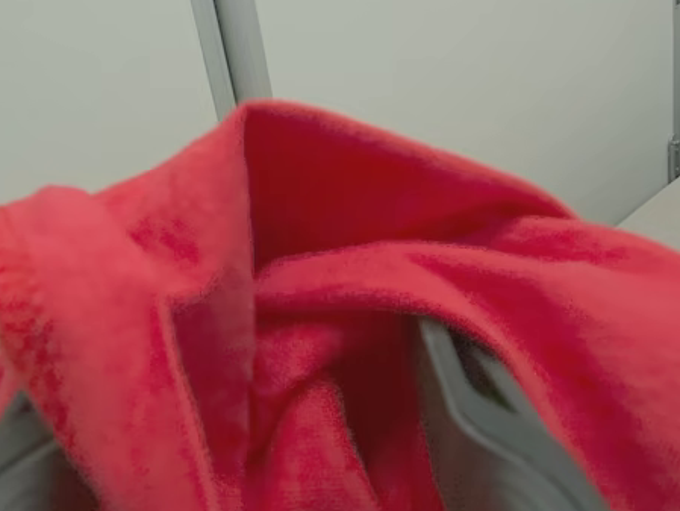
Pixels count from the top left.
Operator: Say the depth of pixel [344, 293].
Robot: 9.9 centimetres.
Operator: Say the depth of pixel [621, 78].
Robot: 130.1 centimetres.
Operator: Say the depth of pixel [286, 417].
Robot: 10.0 centimetres.
